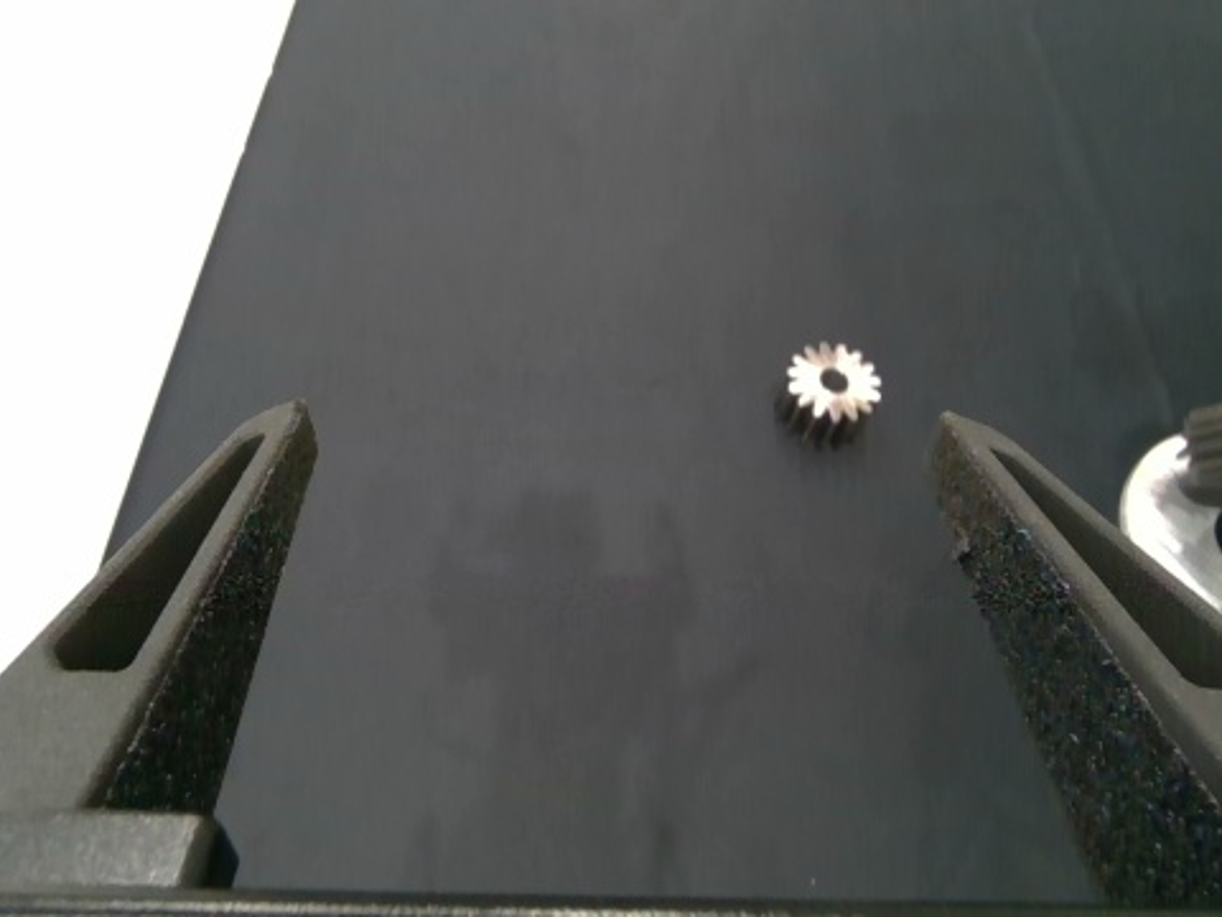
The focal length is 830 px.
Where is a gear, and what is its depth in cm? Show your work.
Location: (833, 393)
Endpoints: (797, 429), (859, 351)
Size in the image = √((859 - 797)² + (429 - 351)²) = 100 px
True size ≈ 5.4 cm
Distance = focal length · true size / size in the image = 830 · 5.4 / 100 = 44.8 cm
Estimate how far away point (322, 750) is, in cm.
37.8
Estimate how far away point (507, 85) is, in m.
0.608
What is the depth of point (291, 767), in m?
0.374
